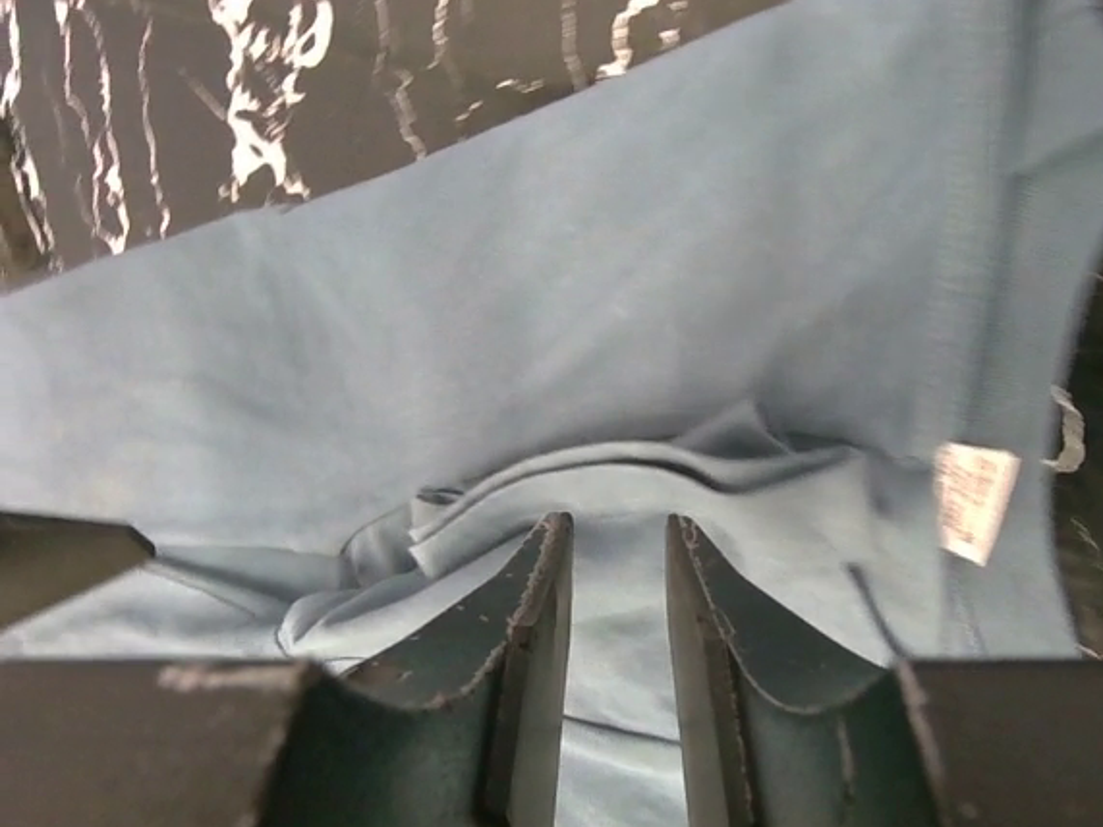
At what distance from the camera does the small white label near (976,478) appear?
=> Depth: 18.0cm.
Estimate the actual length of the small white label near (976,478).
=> I'd guess 2.6cm.
